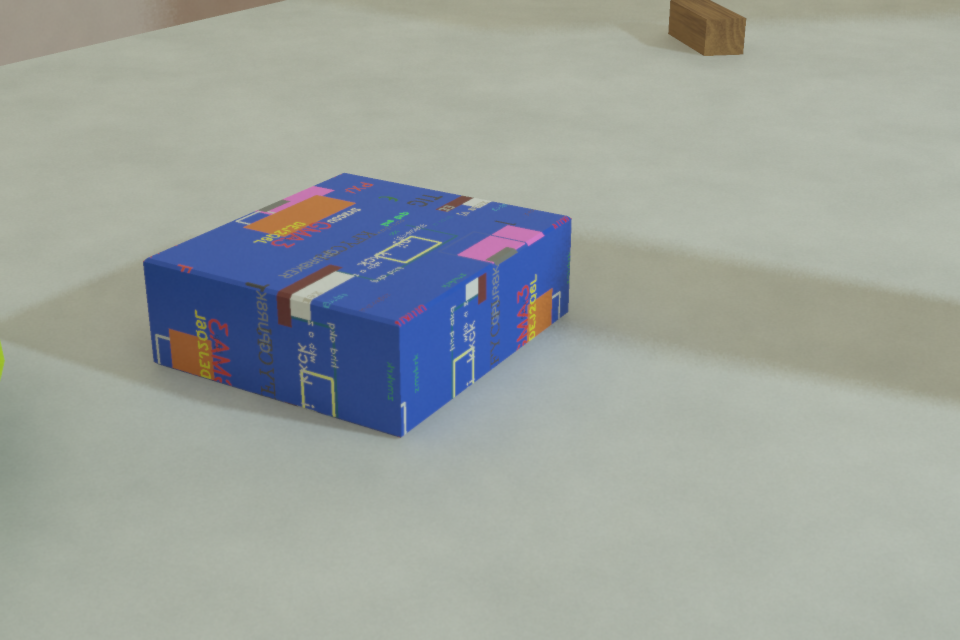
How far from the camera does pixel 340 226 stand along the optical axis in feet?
1.03

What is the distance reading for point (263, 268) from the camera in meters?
0.29

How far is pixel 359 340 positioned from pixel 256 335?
0.03m

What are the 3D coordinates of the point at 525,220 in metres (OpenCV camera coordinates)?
(0.011, -0.025, 0.319)

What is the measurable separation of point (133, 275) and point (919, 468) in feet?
0.70

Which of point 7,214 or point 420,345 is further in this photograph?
point 7,214

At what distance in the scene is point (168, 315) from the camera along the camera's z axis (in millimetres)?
297

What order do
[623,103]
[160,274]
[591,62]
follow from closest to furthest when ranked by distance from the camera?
[160,274], [623,103], [591,62]

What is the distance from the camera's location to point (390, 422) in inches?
10.74

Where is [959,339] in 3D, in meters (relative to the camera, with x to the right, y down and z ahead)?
(0.120, 0.005, 0.321)

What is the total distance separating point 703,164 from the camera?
0.46 m

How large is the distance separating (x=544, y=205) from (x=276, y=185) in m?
0.09

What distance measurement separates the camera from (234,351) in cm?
29.0

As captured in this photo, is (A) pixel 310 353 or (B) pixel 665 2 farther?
(B) pixel 665 2

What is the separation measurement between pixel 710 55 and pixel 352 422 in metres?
0.40

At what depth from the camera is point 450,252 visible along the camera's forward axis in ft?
0.98

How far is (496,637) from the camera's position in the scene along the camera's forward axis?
0.21 metres
